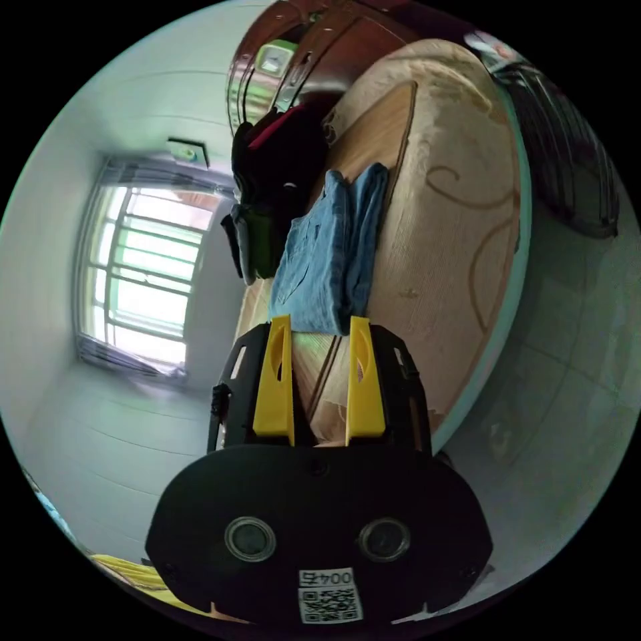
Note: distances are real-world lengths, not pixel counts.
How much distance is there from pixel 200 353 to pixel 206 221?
1992 millimetres

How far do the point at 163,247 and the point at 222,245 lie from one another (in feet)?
3.021

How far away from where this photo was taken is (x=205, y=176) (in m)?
1.581

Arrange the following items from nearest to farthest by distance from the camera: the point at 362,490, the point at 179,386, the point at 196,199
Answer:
1. the point at 362,490
2. the point at 196,199
3. the point at 179,386

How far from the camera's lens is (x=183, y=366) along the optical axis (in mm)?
2629

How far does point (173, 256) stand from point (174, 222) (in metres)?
0.485

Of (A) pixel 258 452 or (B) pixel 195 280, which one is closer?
(A) pixel 258 452

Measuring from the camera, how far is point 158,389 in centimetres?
239.3

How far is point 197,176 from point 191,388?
327.7cm

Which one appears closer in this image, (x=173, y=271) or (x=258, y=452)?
(x=258, y=452)

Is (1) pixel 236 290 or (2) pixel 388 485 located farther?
(1) pixel 236 290

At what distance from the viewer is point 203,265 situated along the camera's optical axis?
2243 millimetres

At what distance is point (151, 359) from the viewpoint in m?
2.438

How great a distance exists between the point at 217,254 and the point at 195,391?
7.837 ft

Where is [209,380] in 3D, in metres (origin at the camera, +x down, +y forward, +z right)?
(0.981, 2.839, -1.898)

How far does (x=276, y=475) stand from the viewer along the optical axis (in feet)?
0.138

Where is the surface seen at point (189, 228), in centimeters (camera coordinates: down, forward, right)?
(-129.9, 199.5, -176.7)

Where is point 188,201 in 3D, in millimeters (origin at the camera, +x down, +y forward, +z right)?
(-1631, 1805, -1733)

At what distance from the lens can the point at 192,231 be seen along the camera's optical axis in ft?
6.675

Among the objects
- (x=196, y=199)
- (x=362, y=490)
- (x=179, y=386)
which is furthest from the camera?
(x=179, y=386)

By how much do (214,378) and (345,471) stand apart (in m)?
3.433

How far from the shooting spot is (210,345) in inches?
104.75

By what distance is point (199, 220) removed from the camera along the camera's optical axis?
1.997m
